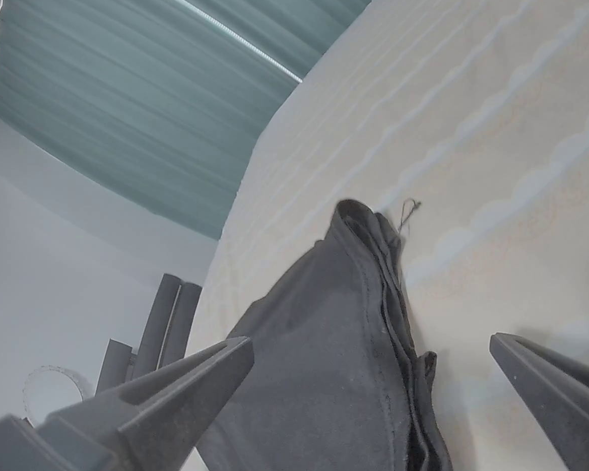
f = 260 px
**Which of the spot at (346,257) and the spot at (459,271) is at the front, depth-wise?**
The spot at (459,271).

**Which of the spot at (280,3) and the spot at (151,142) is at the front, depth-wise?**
The spot at (280,3).

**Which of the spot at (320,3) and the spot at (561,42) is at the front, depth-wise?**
The spot at (561,42).

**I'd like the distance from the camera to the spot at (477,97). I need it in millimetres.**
150 millimetres.

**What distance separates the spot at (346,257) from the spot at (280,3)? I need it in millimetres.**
1542 millimetres.

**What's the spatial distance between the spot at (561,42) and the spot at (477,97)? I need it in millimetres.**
79 millimetres.

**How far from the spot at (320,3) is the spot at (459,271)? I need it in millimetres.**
1563 millimetres.

